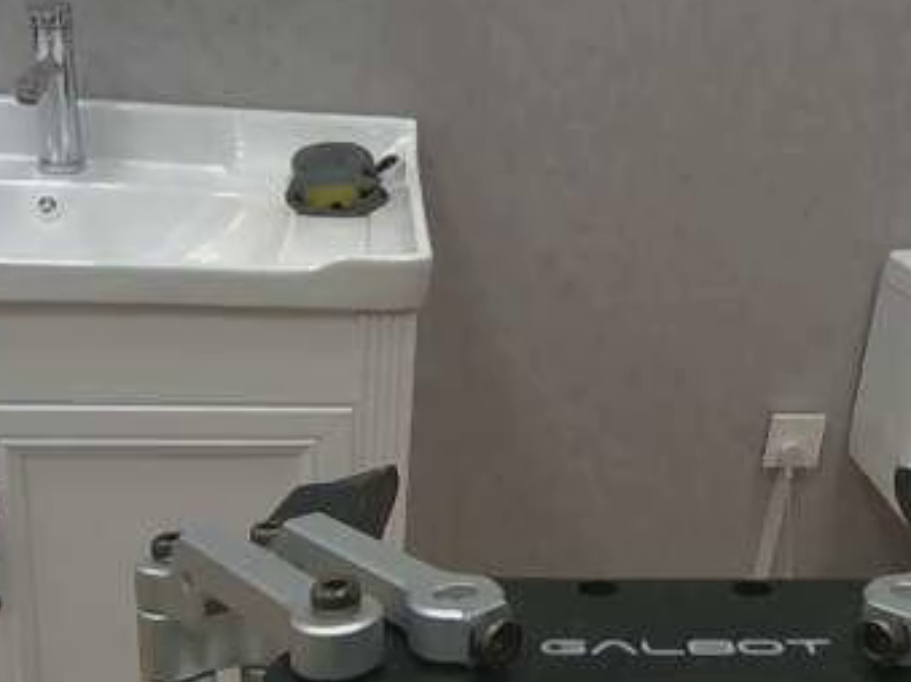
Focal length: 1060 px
Question: Does the towel at (x=342, y=175) have a width larger than 5 centimetres? Answer yes or no.
Answer: yes

Question: what depth is the towel at (x=342, y=175) at
Answer: 113.6 centimetres

